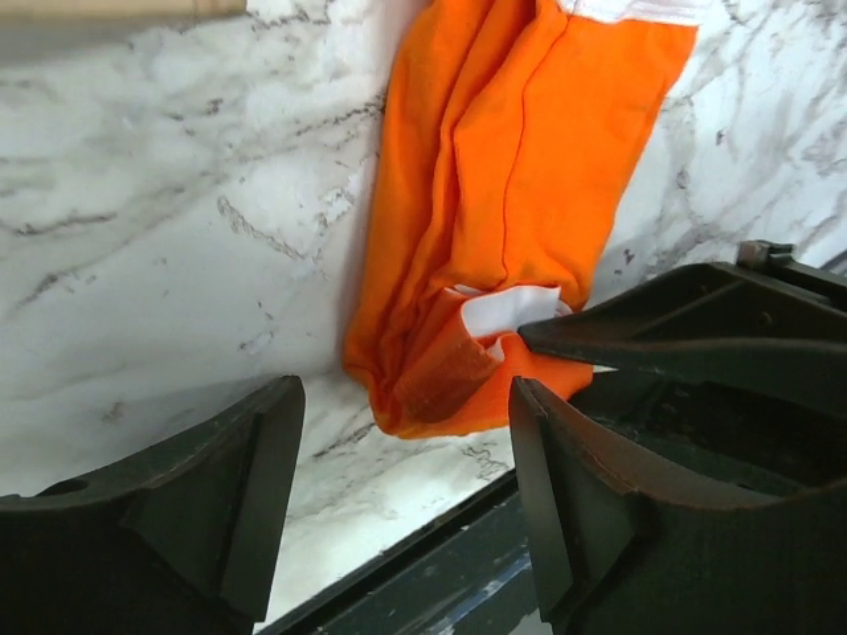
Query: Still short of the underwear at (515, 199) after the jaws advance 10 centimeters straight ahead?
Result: nope
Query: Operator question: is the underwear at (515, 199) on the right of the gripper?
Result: yep
